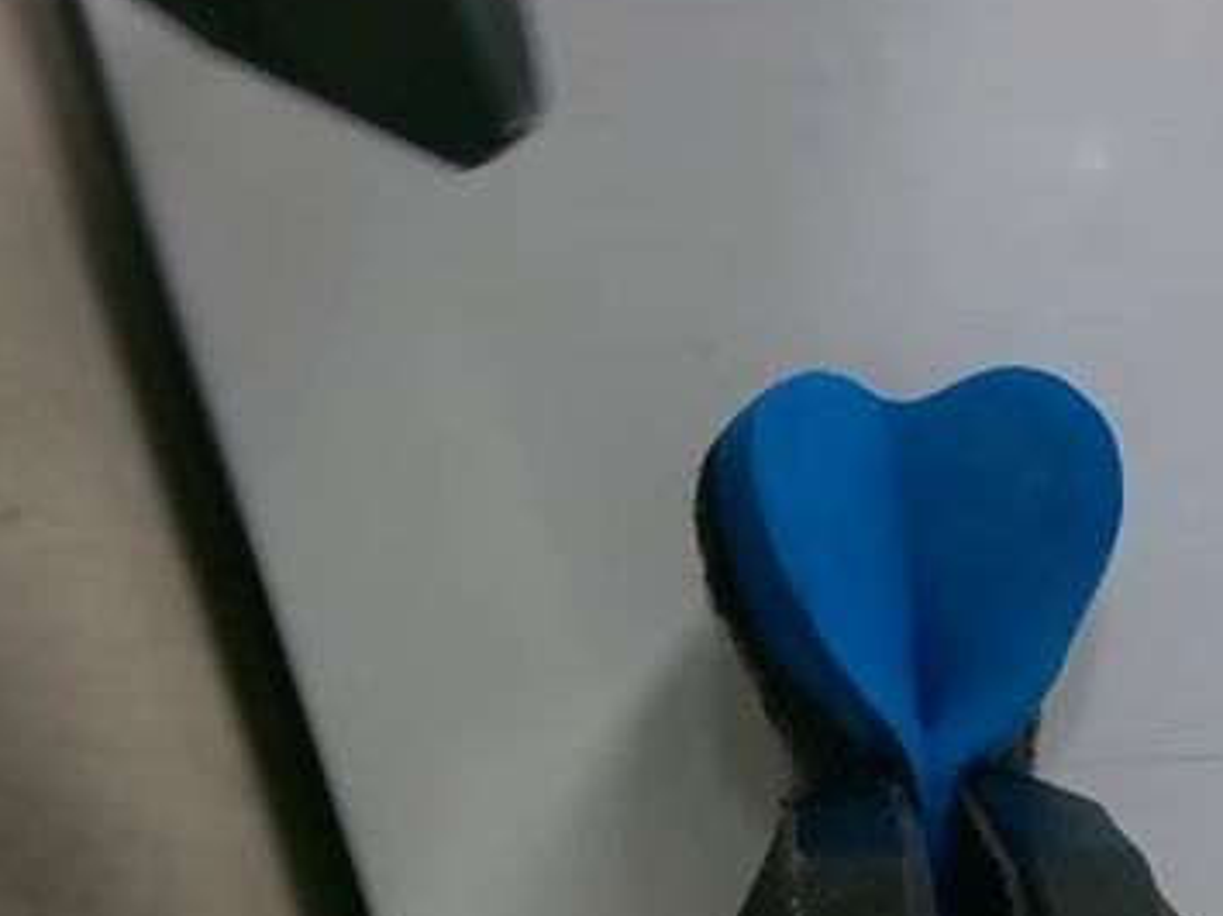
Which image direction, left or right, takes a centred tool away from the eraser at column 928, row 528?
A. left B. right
A
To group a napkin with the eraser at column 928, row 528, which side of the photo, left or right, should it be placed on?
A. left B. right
B
